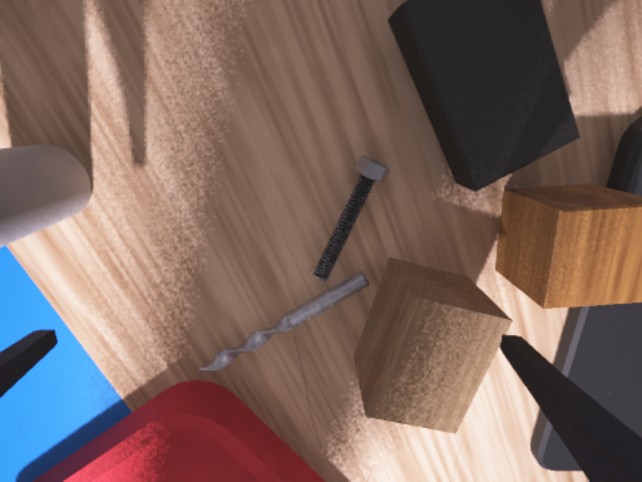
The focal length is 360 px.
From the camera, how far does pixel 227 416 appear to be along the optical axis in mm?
140

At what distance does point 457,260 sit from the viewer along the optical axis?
0.136 m

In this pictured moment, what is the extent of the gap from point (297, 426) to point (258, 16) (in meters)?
0.155

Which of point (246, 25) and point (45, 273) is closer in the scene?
point (246, 25)

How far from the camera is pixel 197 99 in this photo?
114 millimetres

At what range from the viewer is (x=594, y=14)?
11.1 cm

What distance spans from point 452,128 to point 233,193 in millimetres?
72

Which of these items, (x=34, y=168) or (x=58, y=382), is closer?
(x=34, y=168)

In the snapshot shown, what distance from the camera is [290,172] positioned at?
12.3 cm

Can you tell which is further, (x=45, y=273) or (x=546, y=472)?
(x=546, y=472)

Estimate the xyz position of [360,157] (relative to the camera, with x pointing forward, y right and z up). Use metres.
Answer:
(0.117, 0.013, 0.027)

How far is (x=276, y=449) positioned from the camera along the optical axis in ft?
0.500

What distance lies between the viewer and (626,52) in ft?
0.378

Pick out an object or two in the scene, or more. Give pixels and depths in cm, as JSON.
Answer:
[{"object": "bolt", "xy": [350, 214], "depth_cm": 12.1}, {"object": "block", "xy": [426, 347], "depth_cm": 11.1}]

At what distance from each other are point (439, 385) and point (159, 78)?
129mm

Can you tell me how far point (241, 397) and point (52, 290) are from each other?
0.270 ft

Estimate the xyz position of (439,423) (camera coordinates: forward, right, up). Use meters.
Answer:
(0.120, 0.039, -0.060)

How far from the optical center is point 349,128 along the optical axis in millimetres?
119
